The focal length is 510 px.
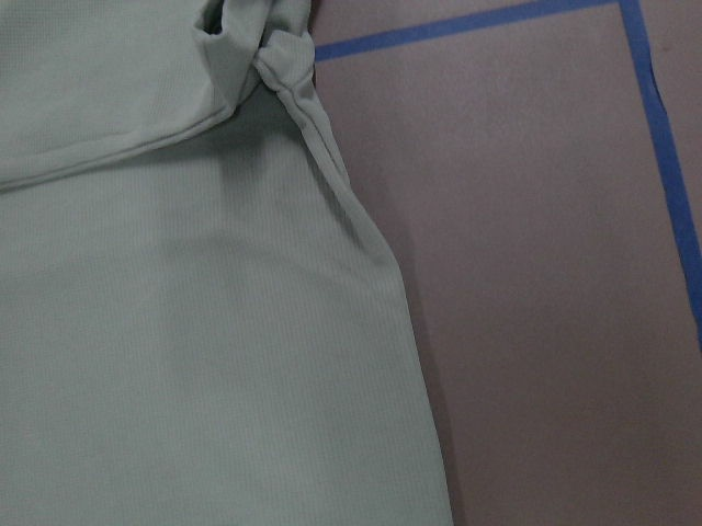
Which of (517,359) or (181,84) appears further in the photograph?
(181,84)

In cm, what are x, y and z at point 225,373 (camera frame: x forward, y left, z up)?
(26.1, 6.5, -5.8)

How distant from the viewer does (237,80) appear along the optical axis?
271mm

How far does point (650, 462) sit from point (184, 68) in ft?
1.045

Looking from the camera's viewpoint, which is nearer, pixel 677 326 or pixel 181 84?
pixel 677 326

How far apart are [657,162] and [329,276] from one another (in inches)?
6.77

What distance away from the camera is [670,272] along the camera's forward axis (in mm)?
238

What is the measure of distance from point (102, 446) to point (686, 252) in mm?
308

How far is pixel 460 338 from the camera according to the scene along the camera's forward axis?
251 mm

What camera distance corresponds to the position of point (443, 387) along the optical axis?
9.76 inches

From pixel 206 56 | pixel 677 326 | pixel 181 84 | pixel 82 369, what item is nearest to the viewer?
pixel 677 326

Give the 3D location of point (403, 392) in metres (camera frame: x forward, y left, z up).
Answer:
(0.247, -0.025, -0.064)

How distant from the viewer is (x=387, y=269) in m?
0.260

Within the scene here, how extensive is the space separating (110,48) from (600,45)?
28.1 cm

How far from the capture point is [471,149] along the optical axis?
0.266 metres

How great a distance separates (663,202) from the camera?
24.4cm

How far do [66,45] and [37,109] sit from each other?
1.73 inches

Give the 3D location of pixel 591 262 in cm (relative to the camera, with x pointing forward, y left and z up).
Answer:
(24.5, -11.6, -0.1)

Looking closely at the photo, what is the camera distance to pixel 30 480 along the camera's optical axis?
272 mm

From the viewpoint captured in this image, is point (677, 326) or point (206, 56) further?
point (206, 56)

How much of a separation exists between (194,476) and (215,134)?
186 millimetres

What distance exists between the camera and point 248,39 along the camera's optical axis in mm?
263

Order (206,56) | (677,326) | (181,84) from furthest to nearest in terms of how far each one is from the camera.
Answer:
(181,84), (206,56), (677,326)
